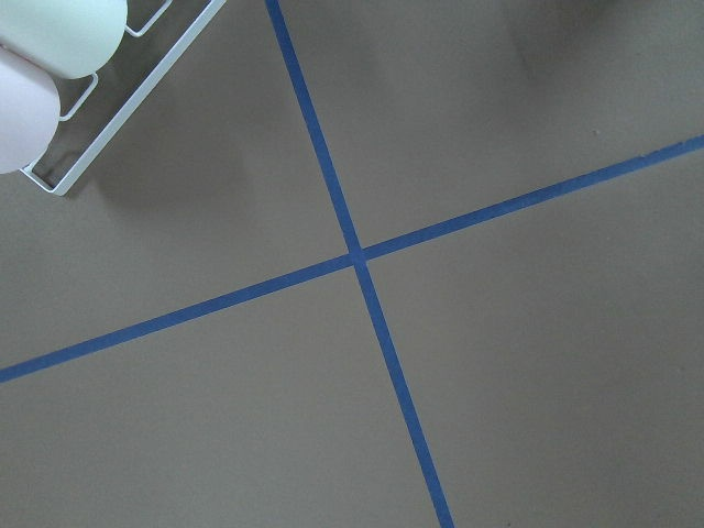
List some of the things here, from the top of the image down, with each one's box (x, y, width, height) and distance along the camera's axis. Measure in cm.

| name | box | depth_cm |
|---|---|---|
| white cup | [0, 0, 128, 79] | 29.5 |
| white dish rack | [22, 0, 205, 196] | 40.1 |
| white cup | [0, 47, 61, 127] | 29.8 |

